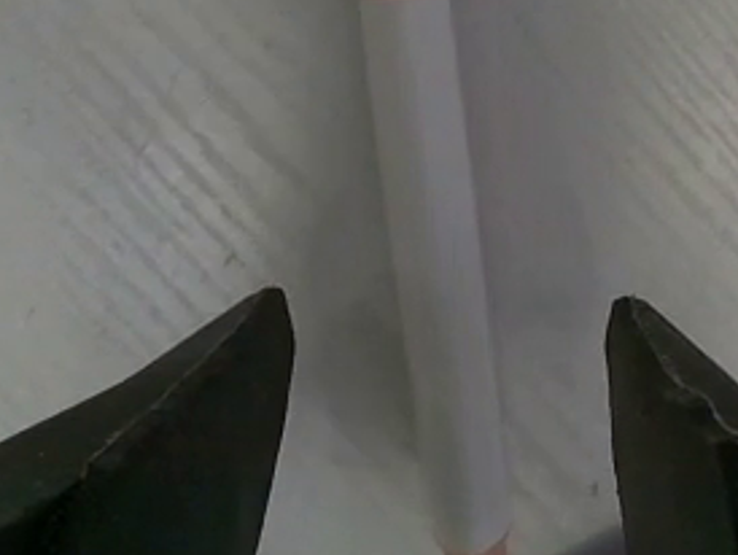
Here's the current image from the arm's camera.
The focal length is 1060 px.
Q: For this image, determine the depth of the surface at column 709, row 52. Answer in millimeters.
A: 147 millimeters
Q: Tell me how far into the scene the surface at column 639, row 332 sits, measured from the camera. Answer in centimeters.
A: 12.1 centimeters
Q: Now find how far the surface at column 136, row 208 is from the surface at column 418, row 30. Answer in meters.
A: 0.052 meters
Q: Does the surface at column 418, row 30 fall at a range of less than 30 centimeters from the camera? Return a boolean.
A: true
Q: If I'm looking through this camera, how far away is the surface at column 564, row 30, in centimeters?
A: 14.9 centimeters
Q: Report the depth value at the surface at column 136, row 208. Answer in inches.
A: 6.5 inches
